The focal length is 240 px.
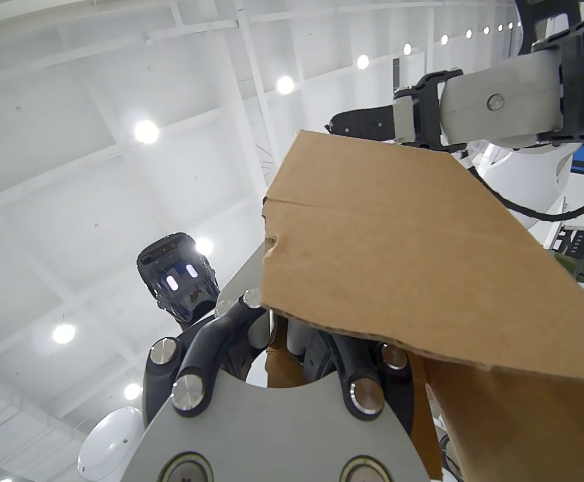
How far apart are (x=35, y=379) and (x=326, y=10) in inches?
262.64

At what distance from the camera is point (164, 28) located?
2442 mm

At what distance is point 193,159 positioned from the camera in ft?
9.86

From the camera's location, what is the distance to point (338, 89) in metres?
3.63

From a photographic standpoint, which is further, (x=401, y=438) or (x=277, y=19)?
(x=277, y=19)

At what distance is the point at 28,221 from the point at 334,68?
439.0 cm

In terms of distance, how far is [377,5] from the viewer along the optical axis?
3.34 meters

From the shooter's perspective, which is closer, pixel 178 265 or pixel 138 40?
pixel 178 265

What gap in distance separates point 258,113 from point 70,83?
2.04 m

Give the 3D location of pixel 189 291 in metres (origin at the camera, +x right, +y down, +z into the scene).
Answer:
(-0.250, 0.121, 0.569)

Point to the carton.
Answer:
[392, 250]

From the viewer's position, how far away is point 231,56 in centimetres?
282.6

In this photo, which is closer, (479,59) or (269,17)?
(269,17)

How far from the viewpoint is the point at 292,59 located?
10.451ft

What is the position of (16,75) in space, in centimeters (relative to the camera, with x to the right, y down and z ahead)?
(-272.3, -163.0, 198.8)

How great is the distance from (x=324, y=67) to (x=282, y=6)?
93.3 cm

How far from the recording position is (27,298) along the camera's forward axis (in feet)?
8.93

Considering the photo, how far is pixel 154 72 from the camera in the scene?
255.0 centimetres
